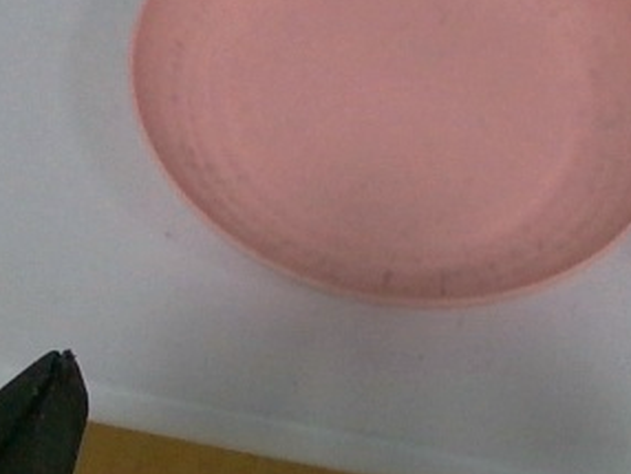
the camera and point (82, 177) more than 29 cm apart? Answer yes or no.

yes

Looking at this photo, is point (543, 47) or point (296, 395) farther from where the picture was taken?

My answer is point (543, 47).

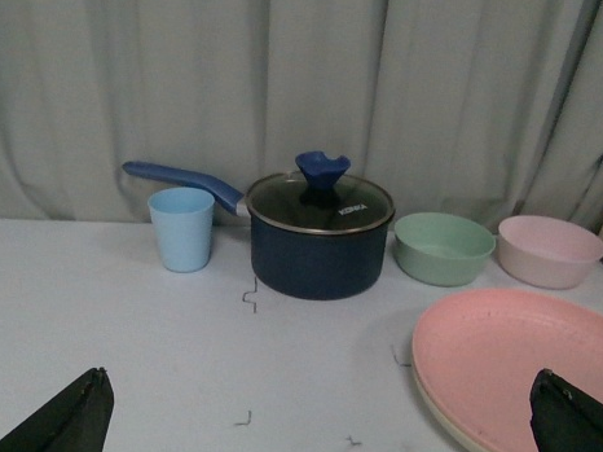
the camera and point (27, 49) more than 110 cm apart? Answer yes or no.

no

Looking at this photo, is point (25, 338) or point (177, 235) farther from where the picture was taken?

My answer is point (177, 235).

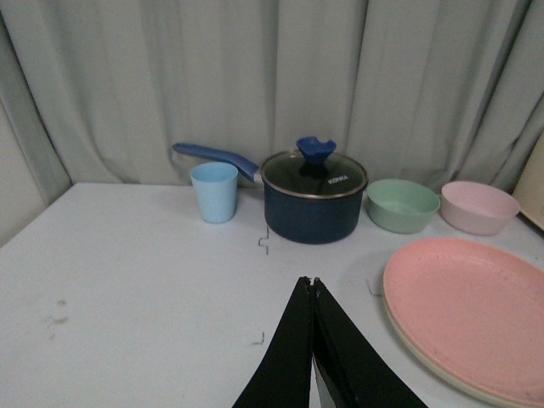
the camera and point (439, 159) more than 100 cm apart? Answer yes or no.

no

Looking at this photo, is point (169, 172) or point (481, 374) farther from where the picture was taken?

My answer is point (169, 172).

